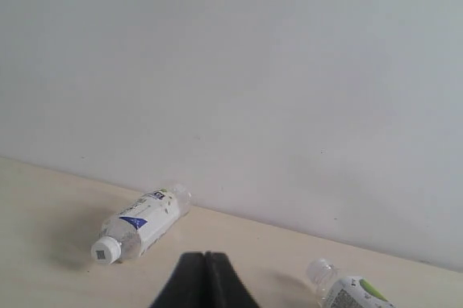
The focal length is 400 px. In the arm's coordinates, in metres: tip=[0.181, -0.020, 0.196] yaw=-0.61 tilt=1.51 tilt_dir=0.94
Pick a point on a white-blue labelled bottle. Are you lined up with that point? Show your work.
White-blue labelled bottle: pixel (143, 224)
Where the gripper would land if it went straight down: below the picture
Gap right in the picture ≈ -0.013 m
Gap up in the picture ≈ 0.323 m
Picture right, in the arm's axes = (cos(yaw), sin(yaw)) = (cos(-0.61), sin(-0.61)) = (0.820, -0.573)
Picture up, in the arm's axes = (-sin(yaw), cos(yaw)) = (0.573, 0.820)
Move = gap right × picture right + gap up × picture up = -0.013 × (0.820, -0.573) + 0.323 × (0.573, 0.820) = (0.174, 0.272) m
New position = tip + move = (0.181, -0.020) + (0.174, 0.272) = (0.355, 0.252) m
Length of the move = √(0.174² + 0.272²) = 0.323 m
Lined up (within 0.02 m)? 0.323 ≥ 0.02, so no
